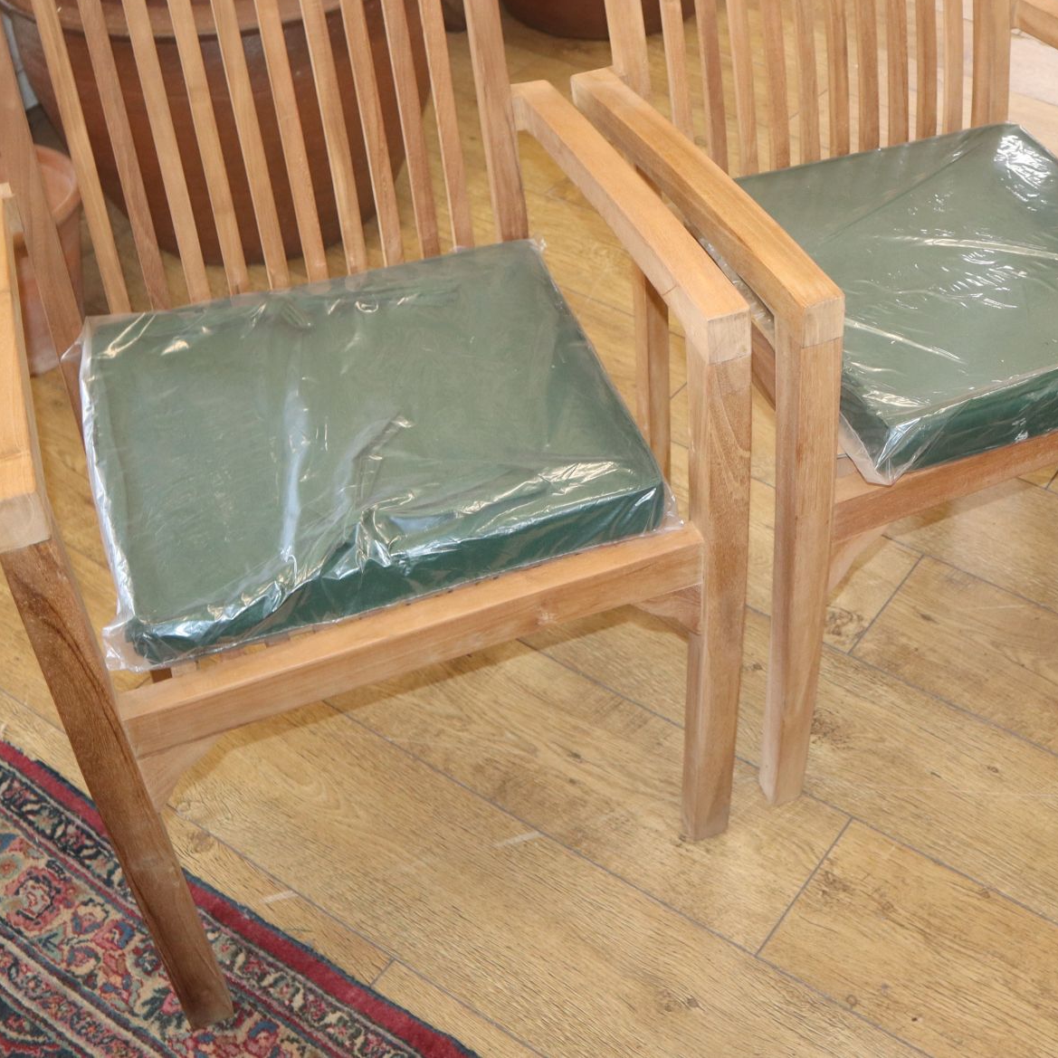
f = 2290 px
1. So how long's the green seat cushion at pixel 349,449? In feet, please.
1.6
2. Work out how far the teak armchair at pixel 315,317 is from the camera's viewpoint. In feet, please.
7.3
